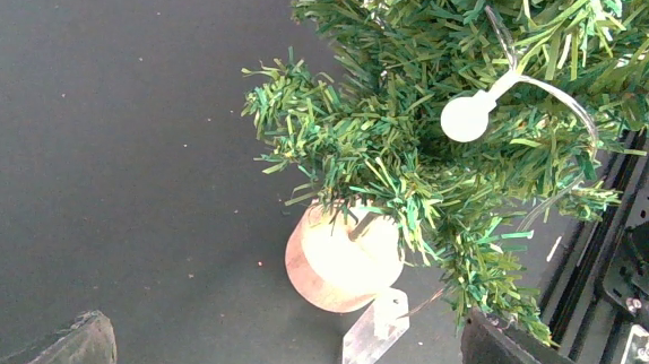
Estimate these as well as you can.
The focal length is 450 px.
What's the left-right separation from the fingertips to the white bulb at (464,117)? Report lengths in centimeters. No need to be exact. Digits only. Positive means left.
-6
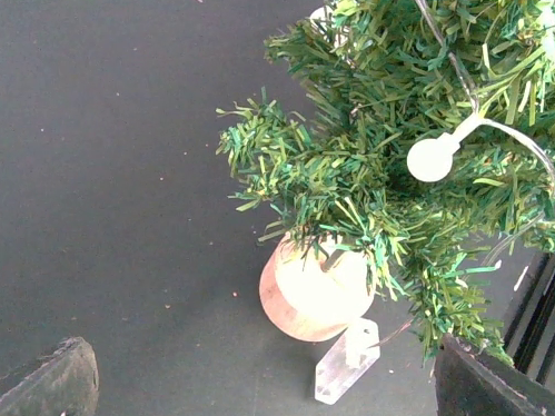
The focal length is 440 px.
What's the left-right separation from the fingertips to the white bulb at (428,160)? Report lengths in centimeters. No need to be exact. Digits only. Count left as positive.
-6
